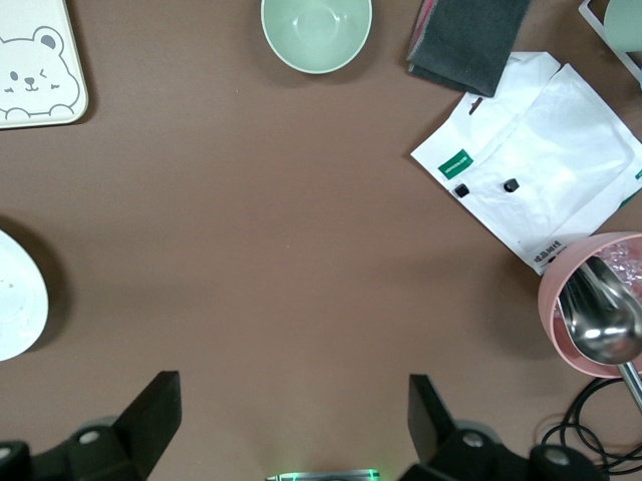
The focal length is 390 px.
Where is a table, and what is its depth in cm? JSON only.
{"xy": [292, 422], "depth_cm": 63.2}
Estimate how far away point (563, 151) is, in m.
0.508
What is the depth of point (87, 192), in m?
0.520
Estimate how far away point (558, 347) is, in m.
0.500
